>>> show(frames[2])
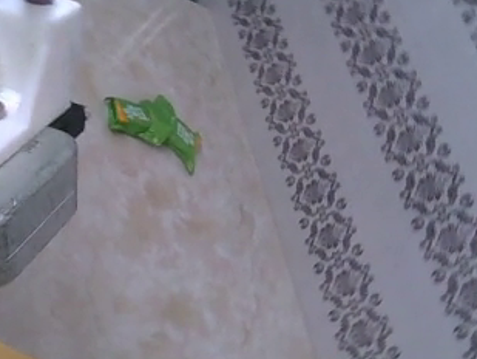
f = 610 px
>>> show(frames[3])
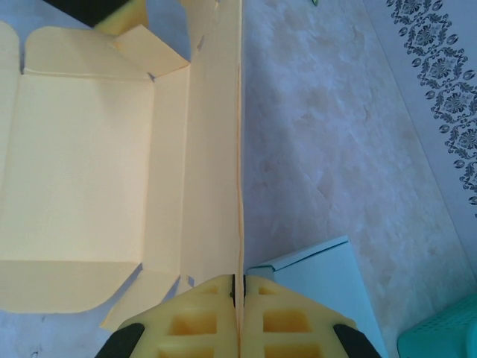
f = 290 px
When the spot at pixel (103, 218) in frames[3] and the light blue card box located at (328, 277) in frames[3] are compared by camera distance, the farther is the light blue card box located at (328, 277) in frames[3].
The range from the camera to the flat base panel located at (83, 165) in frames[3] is 208 mm.
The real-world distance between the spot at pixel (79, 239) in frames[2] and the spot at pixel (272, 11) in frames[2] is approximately 461 mm.
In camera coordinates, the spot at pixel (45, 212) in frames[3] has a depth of 197 mm.
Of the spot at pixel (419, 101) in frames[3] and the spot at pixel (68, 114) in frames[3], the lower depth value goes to the spot at pixel (68, 114) in frames[3].
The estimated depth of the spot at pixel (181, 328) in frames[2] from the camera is 593 mm.
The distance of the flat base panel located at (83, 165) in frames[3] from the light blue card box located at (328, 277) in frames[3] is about 233 mm.
